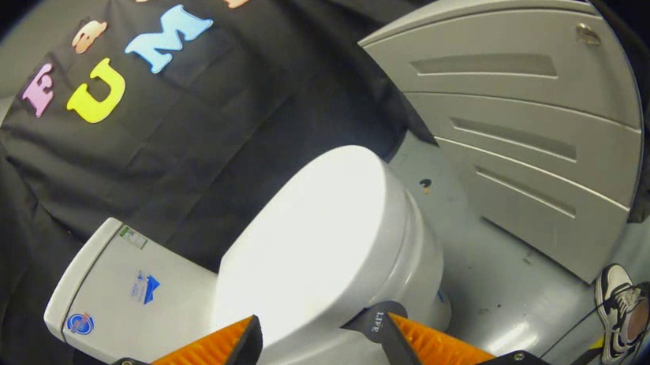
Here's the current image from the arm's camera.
Prompt: How far is the grey ribbed panel at <506, 131> from me, looking through this camera? A rough figure will do. Tell me briefly.
Response: It's 288 mm away.

Prompt: depth from camera for the spot at pixel <213, 289>
A rough figure will do. Tell me briefly.
Response: 499 mm or so.

Prompt: Which one's further back, the grey floor at <491, 265> or the spot at pixel <423, 46>? Tell me briefly.
Response: The grey floor at <491, 265> is farther.

Prompt: please estimate depth for the spot at pixel <169, 94>
A rough figure will do. Tell me briefly.
Response: The depth is 945 mm.

Prompt: Under 2000 mm from the camera, the spot at pixel <375, 113>?
Response: Yes.

